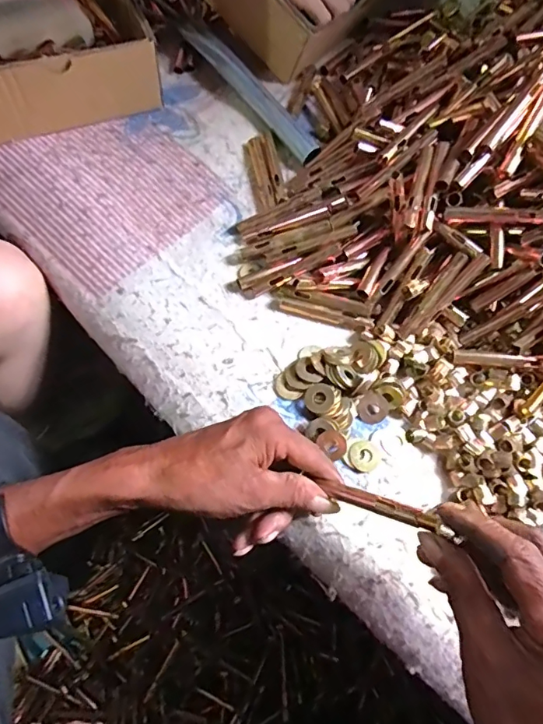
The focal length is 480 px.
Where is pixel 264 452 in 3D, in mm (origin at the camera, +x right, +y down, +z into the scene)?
(-5, 58, 306)

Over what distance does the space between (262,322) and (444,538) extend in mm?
228

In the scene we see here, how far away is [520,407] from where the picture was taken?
38.5 cm

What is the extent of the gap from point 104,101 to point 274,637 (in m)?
0.680

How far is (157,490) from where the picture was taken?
0.958 feet

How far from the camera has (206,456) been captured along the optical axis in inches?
11.64

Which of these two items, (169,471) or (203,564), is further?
(203,564)

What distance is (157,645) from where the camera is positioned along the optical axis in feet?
2.192

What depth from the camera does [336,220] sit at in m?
0.420

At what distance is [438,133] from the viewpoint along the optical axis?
1.378ft

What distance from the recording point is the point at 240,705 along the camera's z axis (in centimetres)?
63.6

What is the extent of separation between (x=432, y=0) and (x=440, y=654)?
2.317 ft

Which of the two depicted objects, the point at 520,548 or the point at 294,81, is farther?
the point at 294,81

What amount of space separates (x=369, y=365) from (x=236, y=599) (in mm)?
443

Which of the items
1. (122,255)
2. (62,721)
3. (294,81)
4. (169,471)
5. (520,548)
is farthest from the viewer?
(62,721)

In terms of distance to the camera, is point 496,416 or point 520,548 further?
point 496,416

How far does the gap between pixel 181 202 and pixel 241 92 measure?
0.138 meters

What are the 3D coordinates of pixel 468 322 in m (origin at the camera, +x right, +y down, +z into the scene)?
(0.175, -0.035, 0.423)

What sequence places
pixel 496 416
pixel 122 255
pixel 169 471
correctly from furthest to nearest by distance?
pixel 122 255, pixel 496 416, pixel 169 471

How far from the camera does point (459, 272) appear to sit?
1.300ft

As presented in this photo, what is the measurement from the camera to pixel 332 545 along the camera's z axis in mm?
350

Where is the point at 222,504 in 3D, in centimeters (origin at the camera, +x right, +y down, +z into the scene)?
(-3.0, 8.8, 29.3)

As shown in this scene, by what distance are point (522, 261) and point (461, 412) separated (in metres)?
0.138
